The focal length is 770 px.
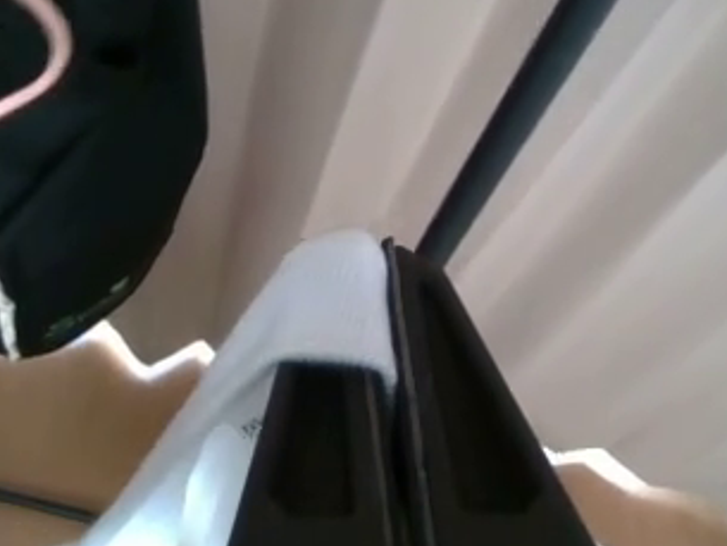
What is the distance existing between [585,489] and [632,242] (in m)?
0.683

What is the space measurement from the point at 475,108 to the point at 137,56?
49.4 centimetres

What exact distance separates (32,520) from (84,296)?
0.726 metres

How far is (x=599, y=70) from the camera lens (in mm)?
833

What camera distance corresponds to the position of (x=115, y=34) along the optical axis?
1.622ft

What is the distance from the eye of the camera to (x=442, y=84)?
908mm

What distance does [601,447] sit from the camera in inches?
58.47

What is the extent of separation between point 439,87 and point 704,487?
1.062 metres

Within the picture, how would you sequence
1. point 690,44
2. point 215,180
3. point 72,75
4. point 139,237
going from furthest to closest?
1. point 215,180
2. point 690,44
3. point 139,237
4. point 72,75

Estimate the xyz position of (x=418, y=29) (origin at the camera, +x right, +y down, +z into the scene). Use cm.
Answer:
(5.6, -25.6, 83.5)

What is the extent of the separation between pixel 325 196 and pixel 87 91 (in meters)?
0.540

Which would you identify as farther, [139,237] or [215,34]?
[215,34]

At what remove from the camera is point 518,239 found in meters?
1.066

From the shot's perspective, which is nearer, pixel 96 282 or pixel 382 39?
pixel 96 282

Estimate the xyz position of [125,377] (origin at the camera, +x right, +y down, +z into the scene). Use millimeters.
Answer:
(-433, 190, 1374)

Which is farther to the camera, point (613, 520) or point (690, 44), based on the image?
point (613, 520)

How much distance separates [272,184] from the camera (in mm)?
1049

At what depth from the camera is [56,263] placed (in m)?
0.580

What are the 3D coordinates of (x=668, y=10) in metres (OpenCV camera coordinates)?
(0.292, -0.252, 0.775)

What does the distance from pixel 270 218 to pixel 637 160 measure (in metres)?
0.482

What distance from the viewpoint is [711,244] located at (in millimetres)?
1009

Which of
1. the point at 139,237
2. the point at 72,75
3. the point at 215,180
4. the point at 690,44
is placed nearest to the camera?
the point at 72,75

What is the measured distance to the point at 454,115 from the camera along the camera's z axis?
3.105 feet
